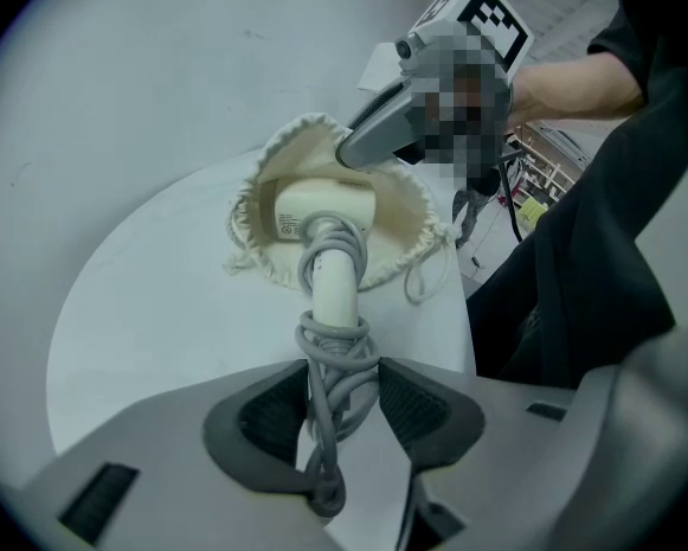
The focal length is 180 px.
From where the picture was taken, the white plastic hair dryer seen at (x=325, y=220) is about 0.16 m away.
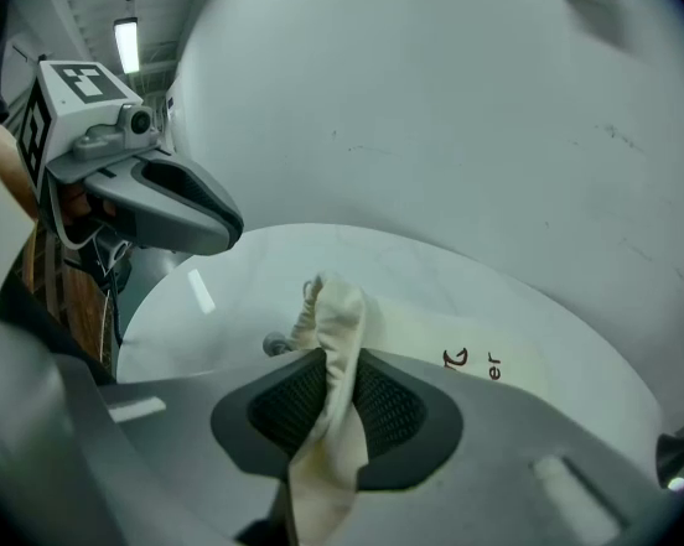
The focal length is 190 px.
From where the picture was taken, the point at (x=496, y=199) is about 0.26 m away.
